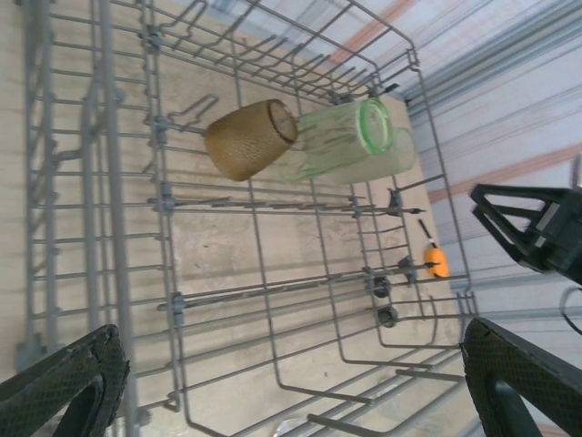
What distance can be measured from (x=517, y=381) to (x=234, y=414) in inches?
14.62

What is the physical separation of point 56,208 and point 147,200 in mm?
78

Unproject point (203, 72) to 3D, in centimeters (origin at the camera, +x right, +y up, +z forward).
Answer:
(-11.4, 19.4, 47.7)

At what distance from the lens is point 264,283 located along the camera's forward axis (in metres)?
0.433

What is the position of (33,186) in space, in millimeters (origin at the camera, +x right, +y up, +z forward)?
(-227, 27, 313)

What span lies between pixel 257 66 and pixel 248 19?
4.16 inches

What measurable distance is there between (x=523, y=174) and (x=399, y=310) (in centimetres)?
40.9

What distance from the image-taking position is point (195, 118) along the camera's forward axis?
448 millimetres

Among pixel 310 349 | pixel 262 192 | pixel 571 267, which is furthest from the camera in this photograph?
pixel 262 192

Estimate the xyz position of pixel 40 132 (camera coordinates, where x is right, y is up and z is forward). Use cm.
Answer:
(-23.0, 7.8, 32.6)

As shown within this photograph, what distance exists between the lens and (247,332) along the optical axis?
41.9 cm

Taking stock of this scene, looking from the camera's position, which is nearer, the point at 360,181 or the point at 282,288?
the point at 282,288

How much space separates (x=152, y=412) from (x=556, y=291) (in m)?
0.755

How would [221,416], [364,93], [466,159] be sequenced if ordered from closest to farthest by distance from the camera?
1. [221,416]
2. [364,93]
3. [466,159]

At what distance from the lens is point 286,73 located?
54.6 centimetres

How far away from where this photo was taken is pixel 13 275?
0.289 m

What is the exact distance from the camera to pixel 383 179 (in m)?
0.703

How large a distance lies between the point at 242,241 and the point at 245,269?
34 millimetres

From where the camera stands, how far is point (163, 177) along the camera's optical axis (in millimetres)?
382

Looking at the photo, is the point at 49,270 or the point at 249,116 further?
the point at 249,116

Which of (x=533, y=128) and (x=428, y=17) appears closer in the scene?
(x=428, y=17)

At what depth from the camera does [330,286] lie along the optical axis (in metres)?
0.514

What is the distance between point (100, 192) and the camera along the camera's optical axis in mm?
331
